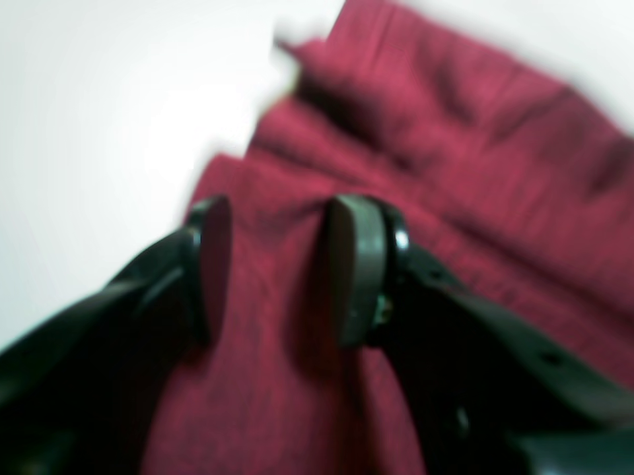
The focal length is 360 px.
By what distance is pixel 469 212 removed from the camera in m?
0.14

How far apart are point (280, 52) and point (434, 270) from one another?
0.13 metres

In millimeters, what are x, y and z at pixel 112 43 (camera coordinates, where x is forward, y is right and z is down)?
(155, -93, -88)

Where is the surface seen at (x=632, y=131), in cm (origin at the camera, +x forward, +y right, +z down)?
(16.4, 13.4, -4.5)

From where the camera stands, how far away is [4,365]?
0.159ft

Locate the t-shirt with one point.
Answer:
(483,165)

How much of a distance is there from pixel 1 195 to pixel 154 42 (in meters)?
0.09

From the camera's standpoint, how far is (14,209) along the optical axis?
127mm

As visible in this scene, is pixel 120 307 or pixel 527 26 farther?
pixel 527 26

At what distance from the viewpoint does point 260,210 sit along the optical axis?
13.0cm

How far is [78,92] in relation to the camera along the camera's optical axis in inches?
5.73

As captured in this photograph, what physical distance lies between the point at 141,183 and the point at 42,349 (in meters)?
0.10

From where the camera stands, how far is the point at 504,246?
5.45 inches

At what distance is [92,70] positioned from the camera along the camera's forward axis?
15.0 centimetres

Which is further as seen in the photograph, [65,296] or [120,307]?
[65,296]

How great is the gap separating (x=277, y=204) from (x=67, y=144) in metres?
0.09

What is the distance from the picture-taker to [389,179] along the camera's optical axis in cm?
14.5

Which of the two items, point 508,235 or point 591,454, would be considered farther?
point 508,235
